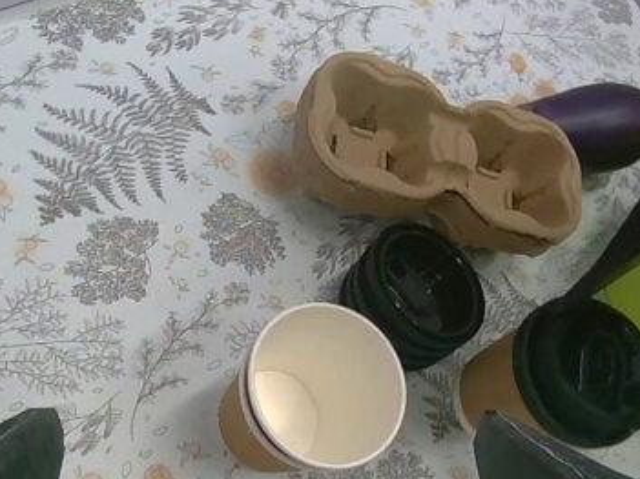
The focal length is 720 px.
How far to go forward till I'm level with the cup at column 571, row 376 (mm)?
148 millimetres
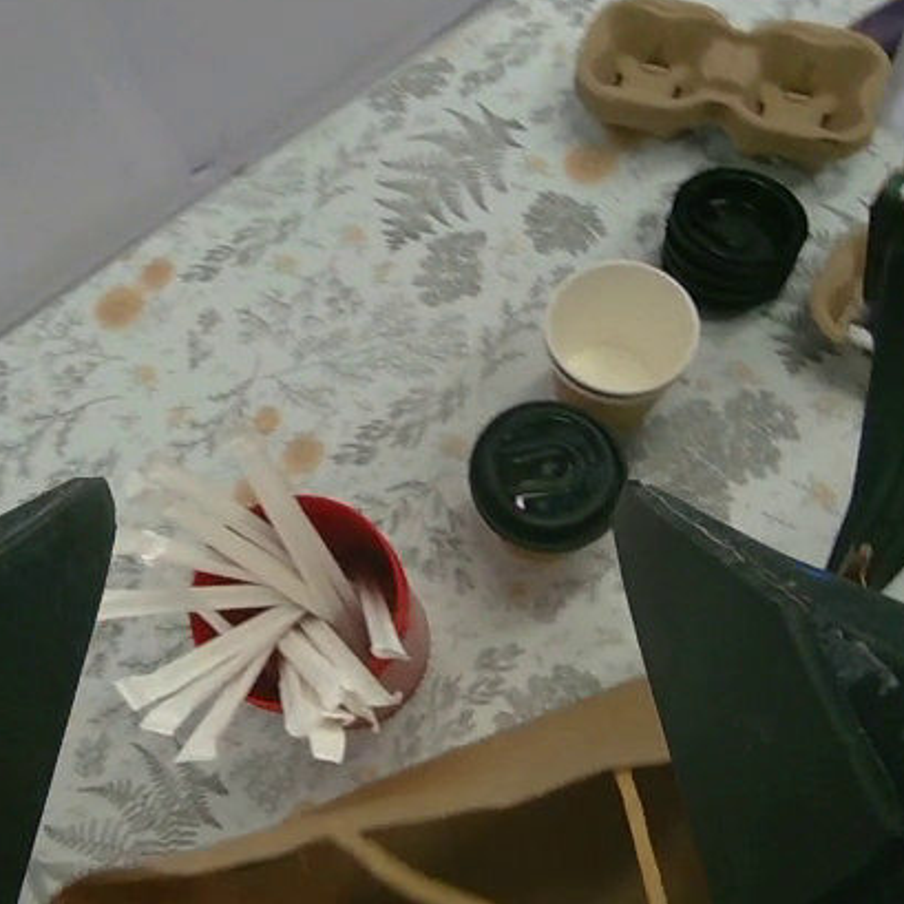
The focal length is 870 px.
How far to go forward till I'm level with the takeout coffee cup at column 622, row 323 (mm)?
278 millimetres
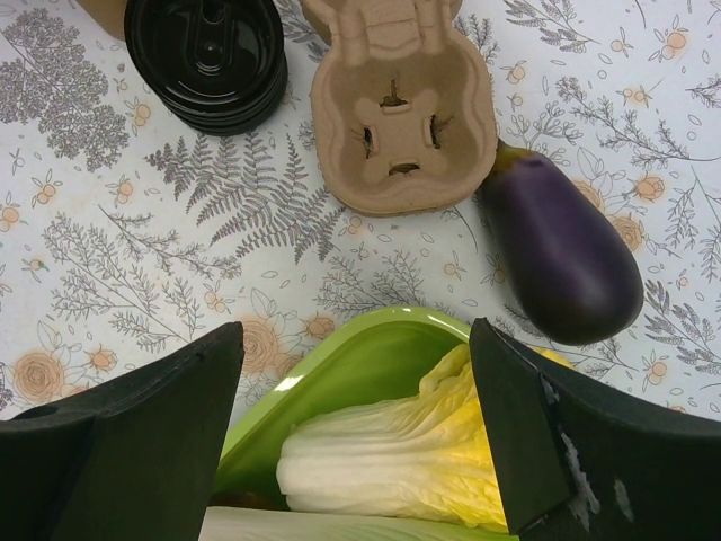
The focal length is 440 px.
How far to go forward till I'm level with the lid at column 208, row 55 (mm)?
200 millimetres
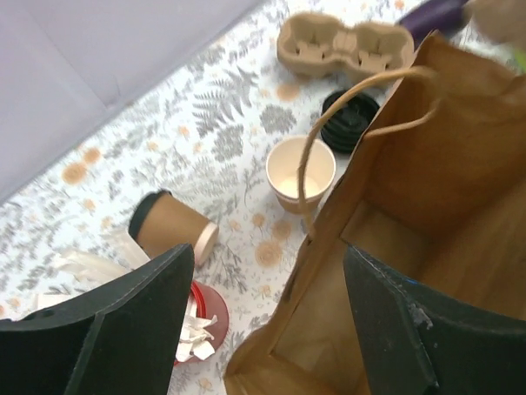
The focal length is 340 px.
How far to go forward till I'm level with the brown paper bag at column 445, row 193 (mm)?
171 millimetres
